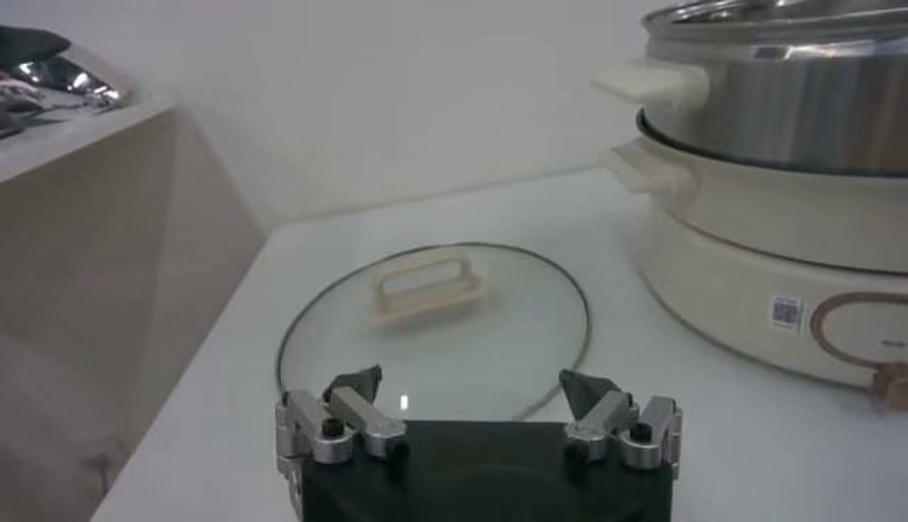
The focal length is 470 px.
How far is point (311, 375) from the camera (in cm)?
39.6
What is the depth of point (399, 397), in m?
0.360
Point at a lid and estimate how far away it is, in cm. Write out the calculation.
Position in the image: (464, 314)
Endpoints: (288, 331), (589, 331)
Size in the image = 589 - 288 = 301 px
Actual size ≈ 28.1 cm
Distance from the camera = focal length × actual size / size in the image = 470 × 28.1 / 301 = 43.9 cm
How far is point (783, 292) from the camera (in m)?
0.284
